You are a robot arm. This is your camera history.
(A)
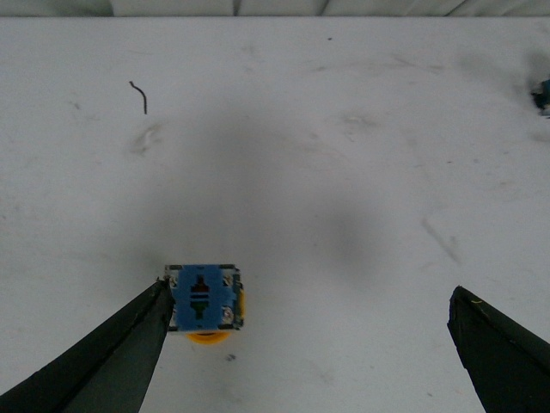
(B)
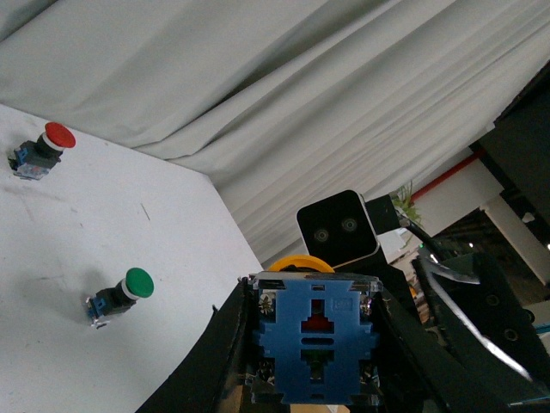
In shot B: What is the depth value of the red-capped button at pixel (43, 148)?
16.3 inches

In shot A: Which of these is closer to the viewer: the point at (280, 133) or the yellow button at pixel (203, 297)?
the yellow button at pixel (203, 297)

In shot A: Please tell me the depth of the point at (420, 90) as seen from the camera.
12.6 inches

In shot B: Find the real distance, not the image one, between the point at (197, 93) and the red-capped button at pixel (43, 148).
11.6 inches

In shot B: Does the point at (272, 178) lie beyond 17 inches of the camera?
yes

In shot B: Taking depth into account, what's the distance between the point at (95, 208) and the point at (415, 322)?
20.5 inches

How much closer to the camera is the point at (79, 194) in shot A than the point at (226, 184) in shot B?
30.5 inches

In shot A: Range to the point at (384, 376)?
8.7 inches

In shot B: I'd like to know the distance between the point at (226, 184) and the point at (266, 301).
37.1 inches

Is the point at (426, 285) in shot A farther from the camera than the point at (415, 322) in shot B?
yes

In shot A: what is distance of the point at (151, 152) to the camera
10.1 inches

